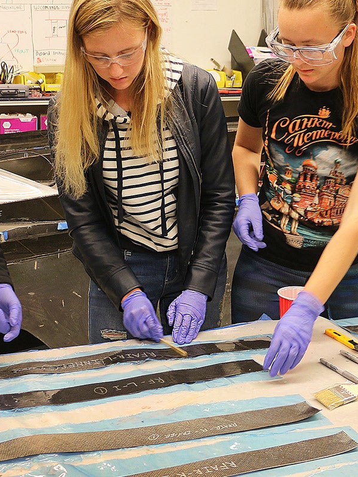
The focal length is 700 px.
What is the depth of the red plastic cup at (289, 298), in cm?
163.8
